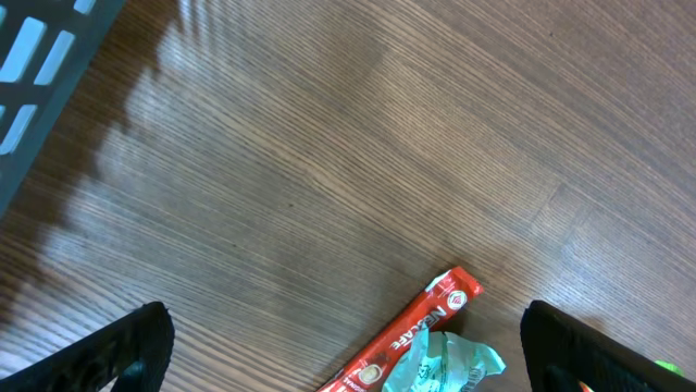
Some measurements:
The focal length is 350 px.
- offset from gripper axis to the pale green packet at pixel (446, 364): 6 cm right and 12 cm down.
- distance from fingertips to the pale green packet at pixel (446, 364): 15 cm.
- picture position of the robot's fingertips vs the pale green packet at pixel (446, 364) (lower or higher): Higher.
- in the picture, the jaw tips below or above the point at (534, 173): Below.
